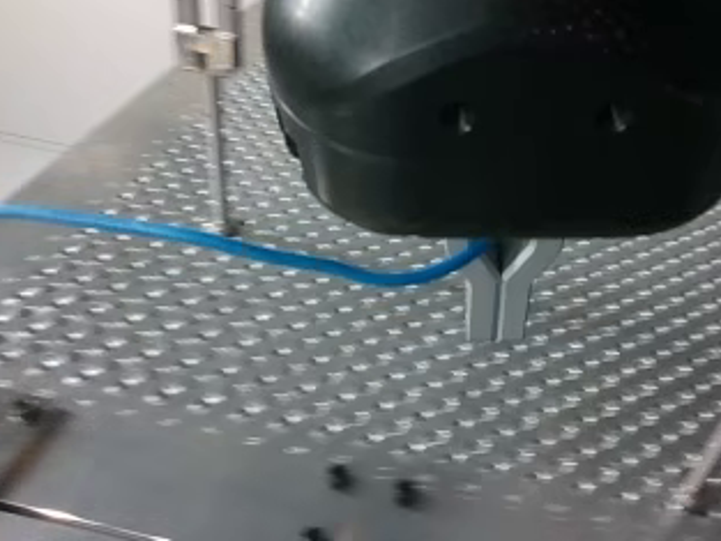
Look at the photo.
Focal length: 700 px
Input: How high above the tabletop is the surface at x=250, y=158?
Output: 0.0 cm
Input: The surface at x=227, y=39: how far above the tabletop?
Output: 12.3 cm
